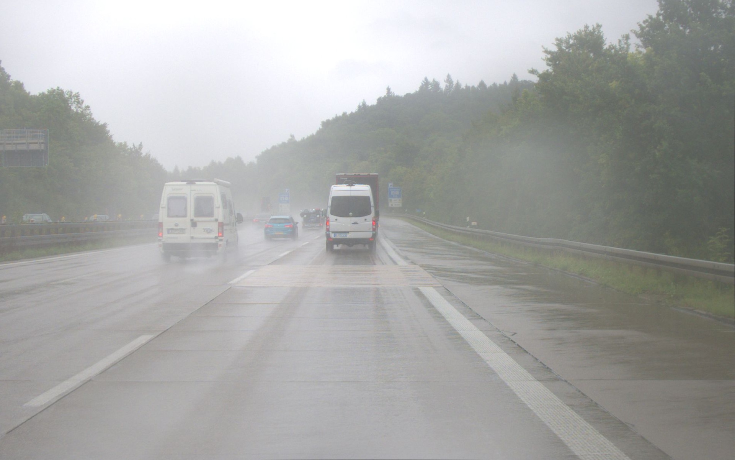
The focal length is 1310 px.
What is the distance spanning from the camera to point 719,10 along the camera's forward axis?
142 ft

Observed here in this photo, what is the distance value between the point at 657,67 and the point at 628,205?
816 centimetres

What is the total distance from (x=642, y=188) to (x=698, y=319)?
88.8ft

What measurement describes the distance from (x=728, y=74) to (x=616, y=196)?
8.40 metres

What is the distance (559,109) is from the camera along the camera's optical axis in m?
62.8

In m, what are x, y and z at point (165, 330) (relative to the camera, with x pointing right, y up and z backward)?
(-2.50, -1.30, -16.43)

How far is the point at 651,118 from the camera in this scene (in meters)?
42.9

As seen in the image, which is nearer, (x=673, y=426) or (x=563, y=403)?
(x=673, y=426)

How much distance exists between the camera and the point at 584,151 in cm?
5781

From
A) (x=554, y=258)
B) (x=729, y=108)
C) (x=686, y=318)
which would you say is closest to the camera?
(x=686, y=318)

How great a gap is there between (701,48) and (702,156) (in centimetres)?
358

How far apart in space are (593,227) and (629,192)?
7.94 metres

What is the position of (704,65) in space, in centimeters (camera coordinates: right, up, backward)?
(1086, 506, -4193)

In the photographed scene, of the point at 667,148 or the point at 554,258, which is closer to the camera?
the point at 554,258

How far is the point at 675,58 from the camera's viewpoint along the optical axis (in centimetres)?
4290

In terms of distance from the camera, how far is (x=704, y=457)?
8109 millimetres

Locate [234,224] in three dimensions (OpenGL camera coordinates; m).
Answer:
(-3.80, 0.02, -38.08)

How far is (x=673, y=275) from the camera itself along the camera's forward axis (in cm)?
2514

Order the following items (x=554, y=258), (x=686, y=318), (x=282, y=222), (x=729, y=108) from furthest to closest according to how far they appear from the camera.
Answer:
(x=282, y=222), (x=729, y=108), (x=554, y=258), (x=686, y=318)

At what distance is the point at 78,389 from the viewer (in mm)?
11111

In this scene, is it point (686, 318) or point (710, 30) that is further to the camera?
point (710, 30)

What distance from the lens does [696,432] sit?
9024 mm

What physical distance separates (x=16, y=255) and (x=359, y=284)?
13971 millimetres
